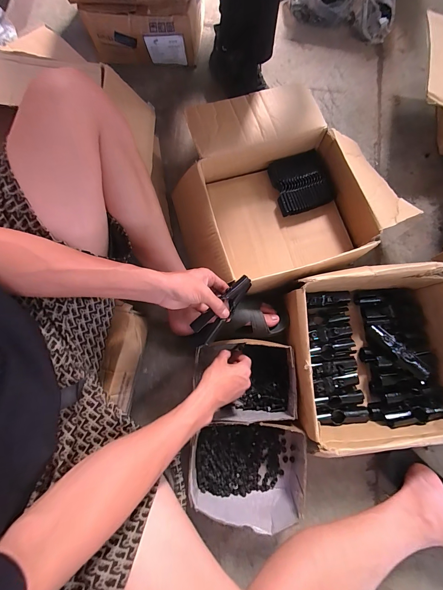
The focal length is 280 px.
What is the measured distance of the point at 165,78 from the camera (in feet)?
2.473

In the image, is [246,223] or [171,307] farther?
[246,223]

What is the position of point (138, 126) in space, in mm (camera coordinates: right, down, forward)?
(-181, -385, 603)

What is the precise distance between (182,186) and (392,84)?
28.88 inches

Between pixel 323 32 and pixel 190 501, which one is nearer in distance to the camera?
pixel 190 501

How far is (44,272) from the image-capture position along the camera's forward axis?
372mm

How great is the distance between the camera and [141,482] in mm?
389

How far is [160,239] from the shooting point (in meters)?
0.503

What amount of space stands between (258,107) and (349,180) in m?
0.264

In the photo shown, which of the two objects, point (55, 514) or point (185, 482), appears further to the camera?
point (185, 482)

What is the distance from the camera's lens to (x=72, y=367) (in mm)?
432

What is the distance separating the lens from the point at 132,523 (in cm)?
41.0

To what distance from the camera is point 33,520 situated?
33.9cm

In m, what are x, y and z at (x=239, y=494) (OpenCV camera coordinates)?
(0.043, 0.381, 0.601)

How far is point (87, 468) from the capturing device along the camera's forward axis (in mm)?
389

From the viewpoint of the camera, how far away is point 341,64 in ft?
2.489

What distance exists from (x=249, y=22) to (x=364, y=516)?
1.010m

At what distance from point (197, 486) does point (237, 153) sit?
67.5 centimetres

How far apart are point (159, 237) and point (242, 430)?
0.418 metres

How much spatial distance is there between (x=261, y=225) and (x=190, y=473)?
1.674 feet

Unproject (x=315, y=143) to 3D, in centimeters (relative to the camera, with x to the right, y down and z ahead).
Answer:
(23.0, -37.1, 62.1)

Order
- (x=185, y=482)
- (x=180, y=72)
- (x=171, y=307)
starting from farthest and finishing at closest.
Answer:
(x=180, y=72)
(x=185, y=482)
(x=171, y=307)

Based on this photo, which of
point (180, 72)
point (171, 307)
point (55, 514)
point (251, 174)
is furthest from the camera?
point (180, 72)
